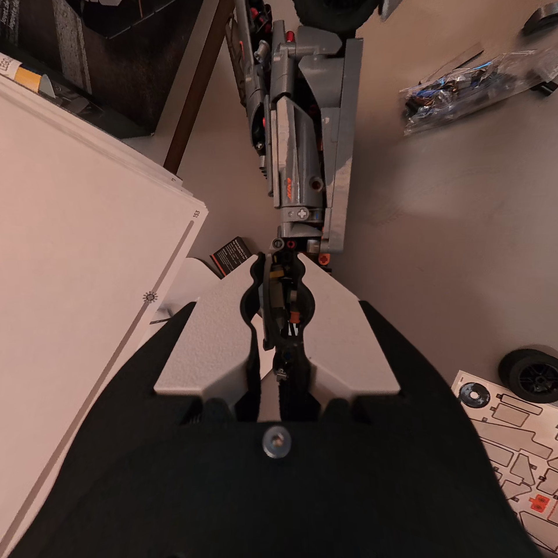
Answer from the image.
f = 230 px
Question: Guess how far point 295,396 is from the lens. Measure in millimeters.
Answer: 140 mm

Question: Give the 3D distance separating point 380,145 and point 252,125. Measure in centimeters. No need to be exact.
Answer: 13 cm

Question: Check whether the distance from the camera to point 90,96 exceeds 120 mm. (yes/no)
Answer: yes

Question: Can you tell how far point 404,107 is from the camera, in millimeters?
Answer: 212 mm

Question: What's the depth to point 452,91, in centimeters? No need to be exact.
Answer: 19 cm

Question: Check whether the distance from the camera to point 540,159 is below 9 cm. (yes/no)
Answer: no

